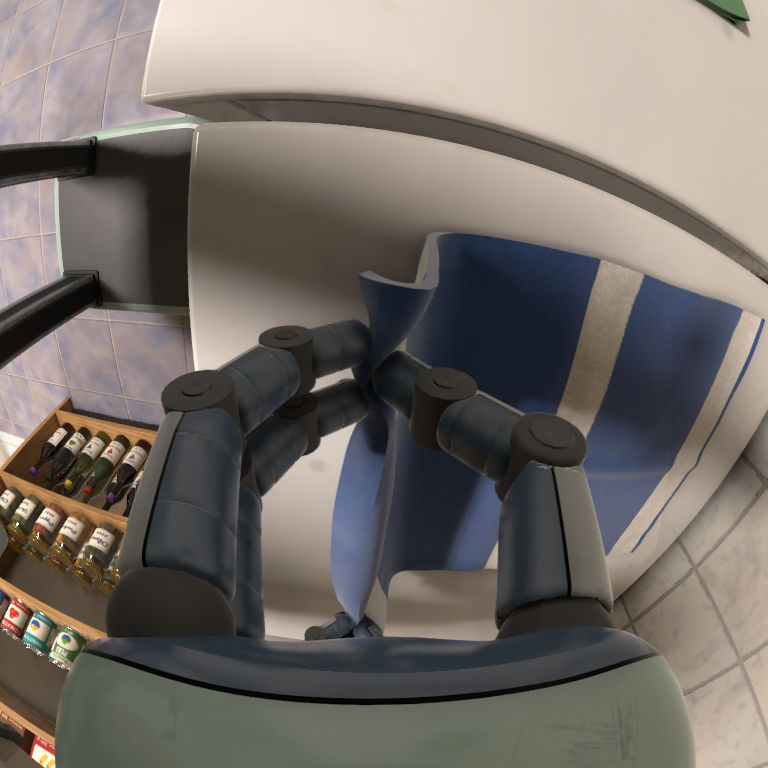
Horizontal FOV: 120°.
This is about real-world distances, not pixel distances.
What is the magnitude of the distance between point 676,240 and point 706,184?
5.0 cm

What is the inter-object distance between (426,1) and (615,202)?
0.490 ft

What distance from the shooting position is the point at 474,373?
21.4 cm

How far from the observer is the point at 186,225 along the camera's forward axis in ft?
2.258

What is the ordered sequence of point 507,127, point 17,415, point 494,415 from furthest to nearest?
point 17,415 → point 507,127 → point 494,415

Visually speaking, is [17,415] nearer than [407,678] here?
No

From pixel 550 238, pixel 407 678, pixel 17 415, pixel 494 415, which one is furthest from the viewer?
pixel 17 415

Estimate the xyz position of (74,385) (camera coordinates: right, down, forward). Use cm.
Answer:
(-132.7, 0.6, 118.8)

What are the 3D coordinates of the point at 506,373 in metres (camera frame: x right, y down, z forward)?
(0.074, -0.006, 0.215)

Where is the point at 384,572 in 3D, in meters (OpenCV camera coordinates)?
(0.000, 0.167, 0.297)

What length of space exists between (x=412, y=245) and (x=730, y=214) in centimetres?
23.4

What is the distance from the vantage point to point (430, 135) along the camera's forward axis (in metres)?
0.221

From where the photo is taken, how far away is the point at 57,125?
2.182ft

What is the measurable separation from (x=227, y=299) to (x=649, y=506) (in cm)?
41.8

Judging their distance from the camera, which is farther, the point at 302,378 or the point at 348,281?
the point at 348,281

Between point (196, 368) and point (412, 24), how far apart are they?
233mm

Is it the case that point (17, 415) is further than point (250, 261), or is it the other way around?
point (17, 415)

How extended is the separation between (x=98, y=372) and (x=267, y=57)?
150.2 centimetres

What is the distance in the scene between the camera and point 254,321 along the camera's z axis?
199 millimetres

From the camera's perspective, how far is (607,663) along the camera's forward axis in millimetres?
28

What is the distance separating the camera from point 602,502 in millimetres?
286

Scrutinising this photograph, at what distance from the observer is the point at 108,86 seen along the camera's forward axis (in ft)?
2.103

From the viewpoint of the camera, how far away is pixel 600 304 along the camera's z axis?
0.189m
